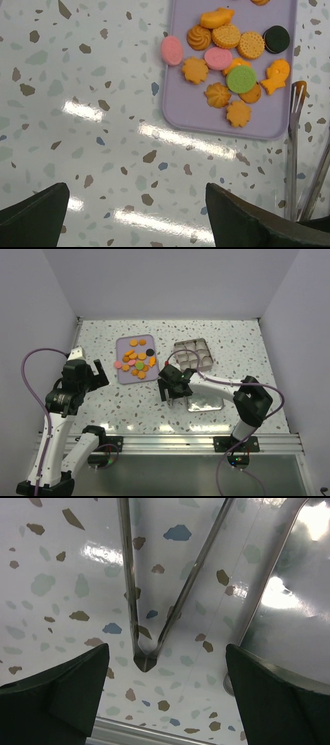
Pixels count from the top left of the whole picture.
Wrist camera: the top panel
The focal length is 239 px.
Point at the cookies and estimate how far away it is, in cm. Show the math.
Pixel: (227, 58)
Endpoints: (204, 59), (232, 59)
Size in pixels = 232 - 204 = 28 px
Actual size: about 4.5 cm
Depth = focal length * actual size / size in pixels = 239 * 4.5 / 28 = 38.4 cm
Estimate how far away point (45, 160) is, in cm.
34.8
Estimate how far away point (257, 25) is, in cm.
40.9
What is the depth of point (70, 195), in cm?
35.2
